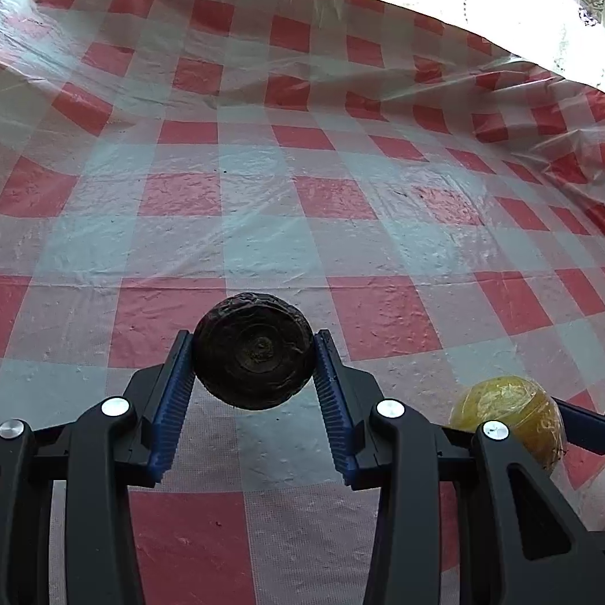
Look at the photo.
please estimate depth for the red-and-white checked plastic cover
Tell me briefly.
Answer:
243 millimeters from the camera.
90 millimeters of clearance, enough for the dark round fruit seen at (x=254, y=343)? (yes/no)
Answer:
yes
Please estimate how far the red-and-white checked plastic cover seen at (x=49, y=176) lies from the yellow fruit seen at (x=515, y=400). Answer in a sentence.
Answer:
It comes to 322 millimeters.
